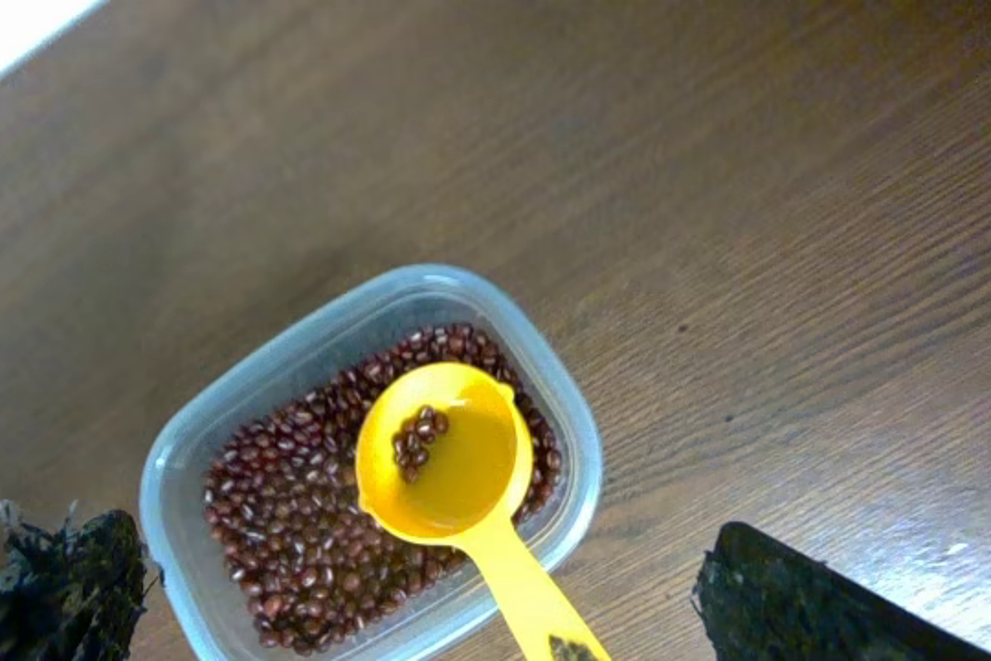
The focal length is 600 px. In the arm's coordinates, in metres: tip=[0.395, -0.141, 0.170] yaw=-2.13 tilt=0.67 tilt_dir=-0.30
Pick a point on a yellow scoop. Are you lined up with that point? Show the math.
Yellow scoop: at (448, 511)
Spot straight below the gripper: (494, 502)
Error right in the picture ≈ -0.018 m
Error up in the picture ≈ -0.004 m
Picture right, in the arm's axes = (cos(yaw), sin(yaw)) = (cos(-2.13), sin(-2.13)) = (-0.531, -0.848)
Picture up, in the arm's axes = (-sin(yaw), cos(yaw)) = (0.848, -0.531)
Move = error right × picture right + error up × picture up = -0.018 × (-0.531, -0.848) + (-0.004) × (0.848, -0.531) = (0.006, 0.017) m
Target = tip + move = (0.395, -0.141) + (0.006, 0.017) = (0.401, -0.124) m
Distance to move = √(0.006² + 0.017²) = 0.018 m
Lined up (within 0.02 m)? 0.018 < 0.02, so yes
